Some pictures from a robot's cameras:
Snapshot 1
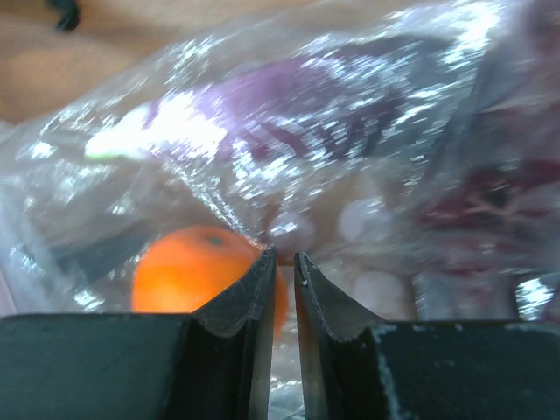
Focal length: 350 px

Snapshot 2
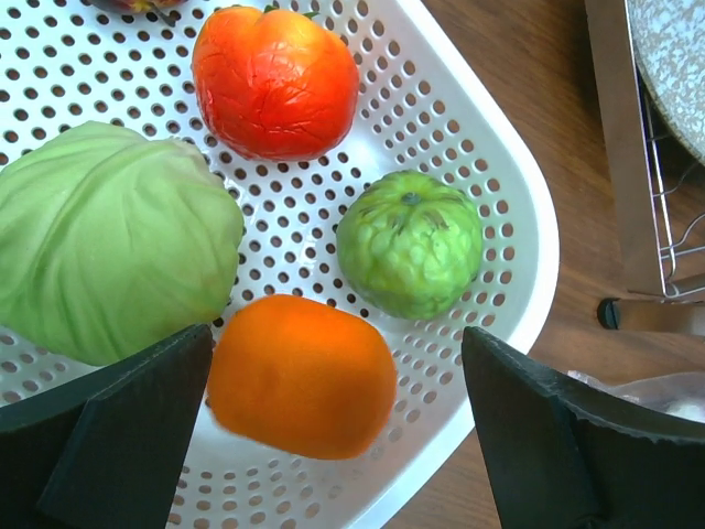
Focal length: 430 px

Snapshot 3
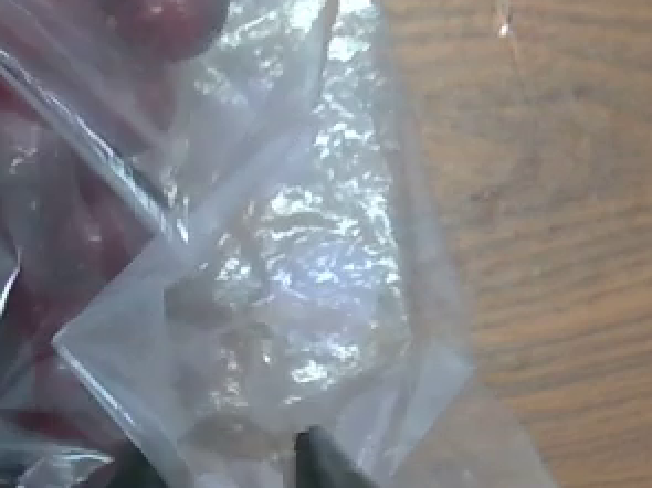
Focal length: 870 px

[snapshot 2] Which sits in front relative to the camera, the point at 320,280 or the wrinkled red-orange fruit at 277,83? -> The wrinkled red-orange fruit at 277,83
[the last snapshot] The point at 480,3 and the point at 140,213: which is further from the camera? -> The point at 480,3
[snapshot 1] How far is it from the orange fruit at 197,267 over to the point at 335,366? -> 102 mm
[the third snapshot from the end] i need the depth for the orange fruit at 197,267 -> 144 mm
